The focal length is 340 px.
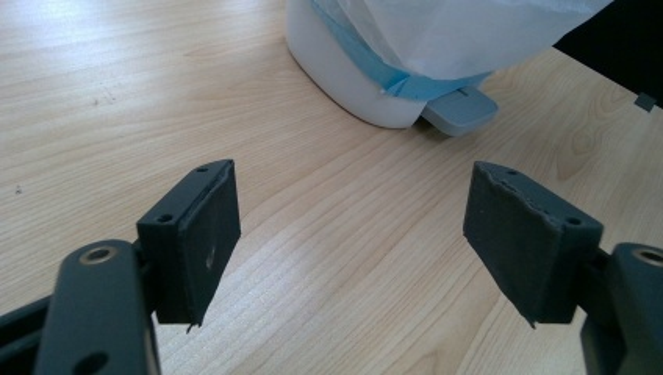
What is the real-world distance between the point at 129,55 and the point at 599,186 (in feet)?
1.381

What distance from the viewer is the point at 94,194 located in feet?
0.631

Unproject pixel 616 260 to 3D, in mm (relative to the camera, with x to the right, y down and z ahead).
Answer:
(55, 14, 65)

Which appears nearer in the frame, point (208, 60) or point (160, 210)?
point (160, 210)

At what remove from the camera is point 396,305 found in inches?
7.54

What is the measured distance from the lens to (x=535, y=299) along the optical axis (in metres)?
0.078

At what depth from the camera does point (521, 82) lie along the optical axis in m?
0.400

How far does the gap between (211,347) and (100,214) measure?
0.097 metres

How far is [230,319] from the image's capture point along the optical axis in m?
0.168

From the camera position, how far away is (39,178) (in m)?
0.190

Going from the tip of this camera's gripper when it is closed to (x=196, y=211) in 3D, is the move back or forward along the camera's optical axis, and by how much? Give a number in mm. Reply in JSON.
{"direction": "back", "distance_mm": 34}

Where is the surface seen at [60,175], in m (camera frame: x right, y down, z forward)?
(-0.157, -0.007, 0.194)

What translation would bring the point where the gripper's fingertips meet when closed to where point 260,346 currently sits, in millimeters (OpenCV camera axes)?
(-44, 75, 52)

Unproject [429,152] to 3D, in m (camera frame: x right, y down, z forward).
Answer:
(0.081, -0.029, 0.281)

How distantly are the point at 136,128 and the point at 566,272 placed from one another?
0.246 metres

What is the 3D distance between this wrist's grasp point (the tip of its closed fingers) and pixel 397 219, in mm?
125

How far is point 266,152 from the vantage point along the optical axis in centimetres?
24.1

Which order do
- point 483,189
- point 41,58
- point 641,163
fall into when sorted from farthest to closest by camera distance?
point 641,163, point 41,58, point 483,189

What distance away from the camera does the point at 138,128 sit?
22.8 centimetres

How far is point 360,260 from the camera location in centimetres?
20.5

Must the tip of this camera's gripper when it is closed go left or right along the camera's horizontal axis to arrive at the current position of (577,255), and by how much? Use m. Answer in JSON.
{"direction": "right", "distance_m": 0.043}

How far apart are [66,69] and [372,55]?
0.733 feet

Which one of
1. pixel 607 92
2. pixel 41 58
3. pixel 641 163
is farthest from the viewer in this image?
pixel 607 92

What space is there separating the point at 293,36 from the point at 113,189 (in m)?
0.199

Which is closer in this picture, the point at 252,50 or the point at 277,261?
the point at 277,261
